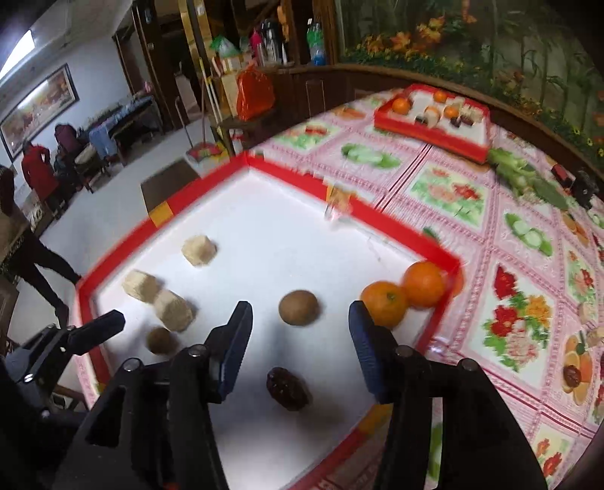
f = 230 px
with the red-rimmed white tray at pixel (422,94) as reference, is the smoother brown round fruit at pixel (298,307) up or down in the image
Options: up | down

down

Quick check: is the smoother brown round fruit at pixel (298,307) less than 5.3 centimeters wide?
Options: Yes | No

Yes

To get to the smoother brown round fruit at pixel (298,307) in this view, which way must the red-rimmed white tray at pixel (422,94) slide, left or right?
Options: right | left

left

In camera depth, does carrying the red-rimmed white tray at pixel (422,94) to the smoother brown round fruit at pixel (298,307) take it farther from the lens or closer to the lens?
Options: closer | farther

closer

